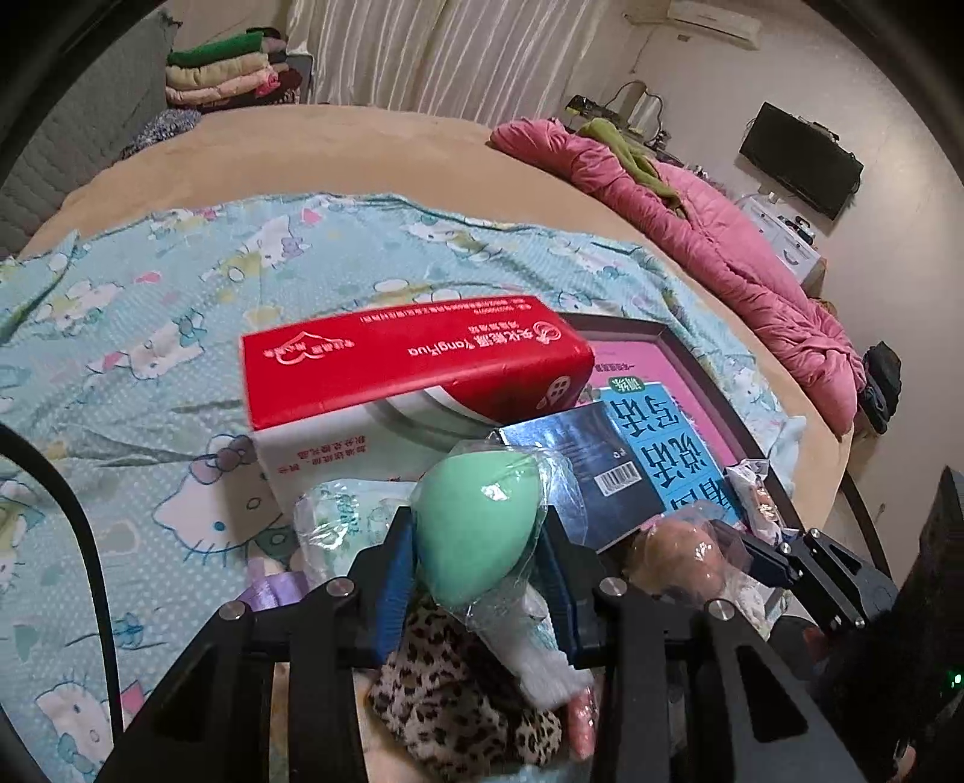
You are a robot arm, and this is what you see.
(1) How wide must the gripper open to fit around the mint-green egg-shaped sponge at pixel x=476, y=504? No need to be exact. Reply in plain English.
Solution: Close to 4cm.
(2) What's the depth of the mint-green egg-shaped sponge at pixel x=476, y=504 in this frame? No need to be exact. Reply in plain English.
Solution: Depth: 10cm.
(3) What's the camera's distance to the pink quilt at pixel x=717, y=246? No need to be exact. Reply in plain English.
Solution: Roughly 72cm from the viewpoint.
